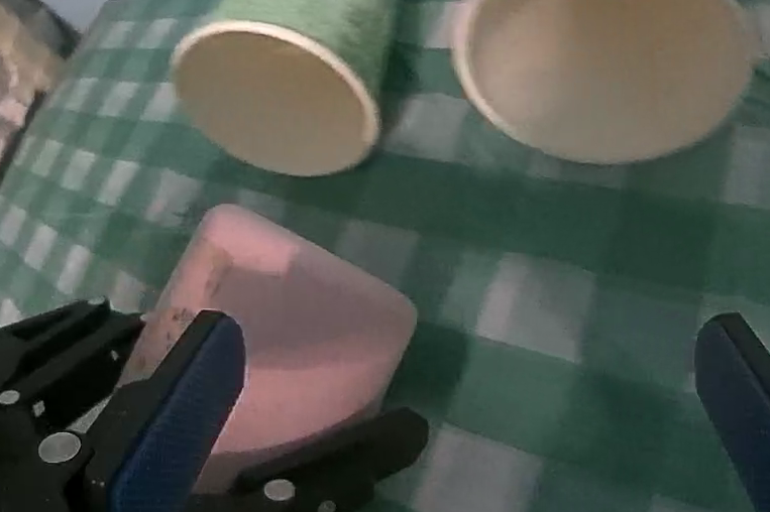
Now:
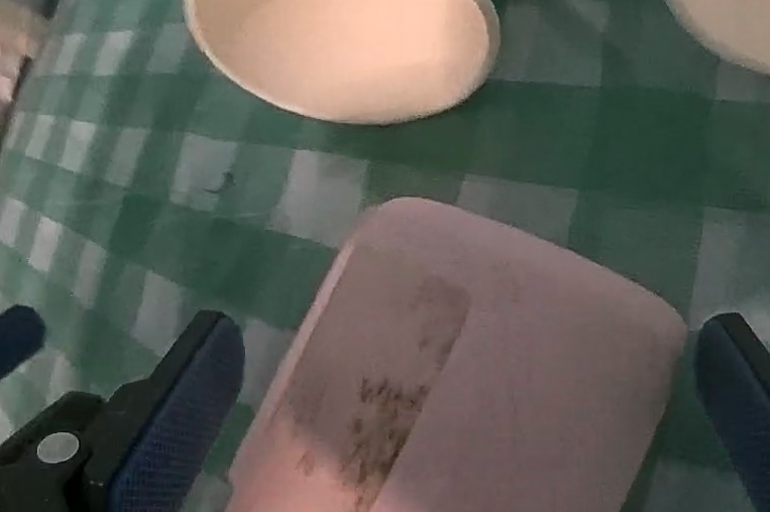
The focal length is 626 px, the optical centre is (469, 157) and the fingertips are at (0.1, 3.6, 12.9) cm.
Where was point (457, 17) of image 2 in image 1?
[349, 107]
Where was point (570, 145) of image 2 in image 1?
[422, 202]
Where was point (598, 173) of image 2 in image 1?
[437, 223]
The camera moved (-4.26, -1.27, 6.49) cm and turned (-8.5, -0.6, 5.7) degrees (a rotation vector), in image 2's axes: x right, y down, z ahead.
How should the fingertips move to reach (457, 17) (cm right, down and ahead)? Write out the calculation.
In image 1: (349, 107)
Lens distortion: small
Corrected for the turn = (349, 107) rotated by (8.5, 0.6, -5.7) degrees = (344, 24)
Disparity in x = 344 - 457 = -113 px
Pixels from centre = 344 - 469 = -125 px
Depth = (focal length · move right - pixels from centre · move ahead) / disparity = (626 · (-4.26) - (-125) · 6.49) / (-113) = (-2666.76 - (-811.25)) / (-113) = -1855.51 / (-113) = 16.4 cm
Right of the camera = (x - centre x) · depth / focal length = (457 - 469) · 16.4 / 626 = -0.3 cm
Down from the camera = (y - centre y) · depth / focal length = (17 - 157) · 16.4 / 626 = -3.7 cm
From the fingertips = (right, down, depth) - fingertips = (-0.3, -3.7, 16.4) - (0.1, 3.6, 12.9) = (-0.4, -7.3, 3.5) cm
Between the fingers? no
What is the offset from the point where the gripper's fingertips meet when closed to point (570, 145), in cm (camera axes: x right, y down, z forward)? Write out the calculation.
In image 1: (422, 202)
Lens distortion: small
Corrected for the turn = (422, 202) rotated by (8.5, 0.6, -5.7) degrees = (429, 113)
Disparity in x = 429 - 570 = -141 px
Pixels from centre = 429 - 469 = -40 px
Depth = (focal length · move right - pixels from centre · move ahead) / disparity = (626 · (-4.26) - (-40) · 6.49) / (-141) = (-2666.76 - (-259.6)) / (-141) = -2407.16 / (-141) = 17.1 cm
Right of the camera = (x - centre x) · depth / focal length = (570 - 469) · 17.1 / 626 = 2.8 cm
Down from the camera = (y - centre y) · depth / focal length = (145 - 157) · 17.1 / 626 = -0.3 cm
From the fingertips = (right, down, depth) - fingertips = (2.8, -0.3, 17.1) - (0.1, 3.6, 12.9) = (2.7, -3.9, 4.2) cm
Between the fingers? no
